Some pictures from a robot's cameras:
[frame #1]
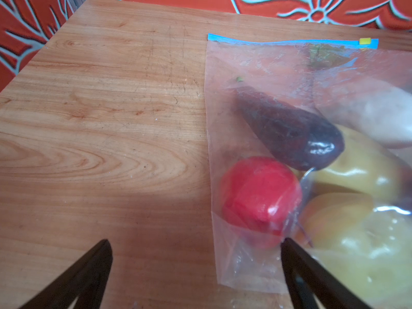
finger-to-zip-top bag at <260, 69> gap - 10.0 inches.
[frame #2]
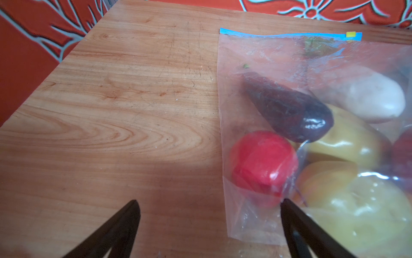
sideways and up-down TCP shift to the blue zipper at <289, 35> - Right: 6.9 inches; up: 4.2 inches.
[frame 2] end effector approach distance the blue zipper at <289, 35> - 11.4 inches.
